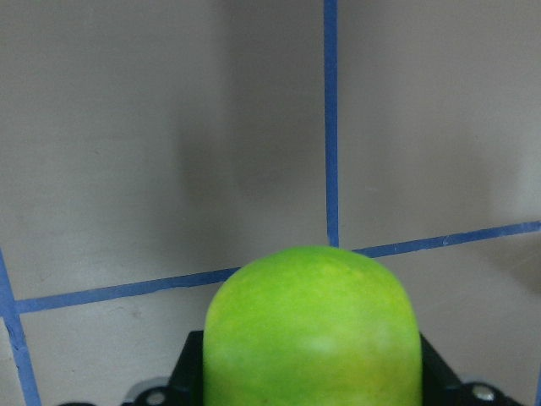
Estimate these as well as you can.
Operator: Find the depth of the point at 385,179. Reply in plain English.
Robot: The point at 385,179 sits about 31.6 cm away.
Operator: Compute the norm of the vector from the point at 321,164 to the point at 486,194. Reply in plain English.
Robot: 15.9 cm or so.
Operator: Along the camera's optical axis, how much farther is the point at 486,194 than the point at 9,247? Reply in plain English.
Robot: Close to 8.6 cm.
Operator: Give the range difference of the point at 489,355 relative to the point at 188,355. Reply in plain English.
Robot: 26.4 cm, approximately.
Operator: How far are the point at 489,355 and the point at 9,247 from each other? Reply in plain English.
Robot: ~43.4 cm
